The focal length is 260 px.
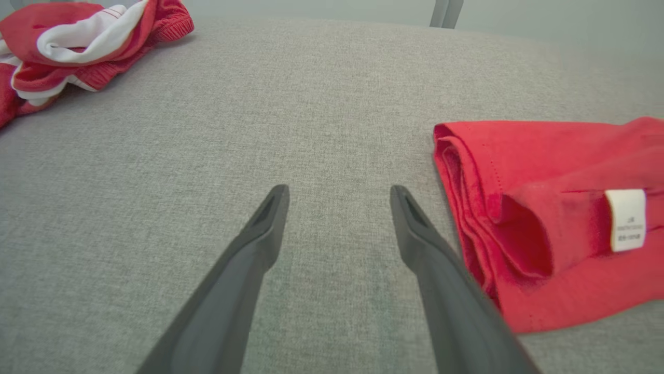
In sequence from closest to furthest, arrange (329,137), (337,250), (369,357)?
(369,357) < (337,250) < (329,137)

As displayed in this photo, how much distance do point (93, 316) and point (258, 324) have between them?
0.076 meters

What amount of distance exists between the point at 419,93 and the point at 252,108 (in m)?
0.134

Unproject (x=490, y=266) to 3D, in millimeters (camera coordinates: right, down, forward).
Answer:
(73, 40, 115)

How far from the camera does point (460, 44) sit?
0.278 meters

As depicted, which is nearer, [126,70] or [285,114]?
[285,114]

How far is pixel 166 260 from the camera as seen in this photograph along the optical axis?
0.403 feet

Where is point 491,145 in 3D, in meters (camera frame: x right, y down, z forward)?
(0.093, -0.019, 0.147)

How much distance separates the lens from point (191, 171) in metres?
0.154

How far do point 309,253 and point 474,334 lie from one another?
0.268 ft

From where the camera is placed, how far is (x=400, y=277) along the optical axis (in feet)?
0.395

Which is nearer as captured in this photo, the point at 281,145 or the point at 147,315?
the point at 147,315

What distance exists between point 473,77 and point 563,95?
0.079m

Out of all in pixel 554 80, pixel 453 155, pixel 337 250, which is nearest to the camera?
pixel 337 250

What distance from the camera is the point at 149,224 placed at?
0.133 metres

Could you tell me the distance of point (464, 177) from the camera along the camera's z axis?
138 millimetres

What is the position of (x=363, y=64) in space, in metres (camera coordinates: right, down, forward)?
(0.031, -0.107, 0.238)

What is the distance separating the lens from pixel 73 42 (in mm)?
175

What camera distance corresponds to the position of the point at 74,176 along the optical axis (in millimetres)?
150

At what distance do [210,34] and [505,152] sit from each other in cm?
31.0

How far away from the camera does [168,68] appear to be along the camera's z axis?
22.8cm

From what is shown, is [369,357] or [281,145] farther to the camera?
[281,145]

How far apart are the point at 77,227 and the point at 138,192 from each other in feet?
0.112
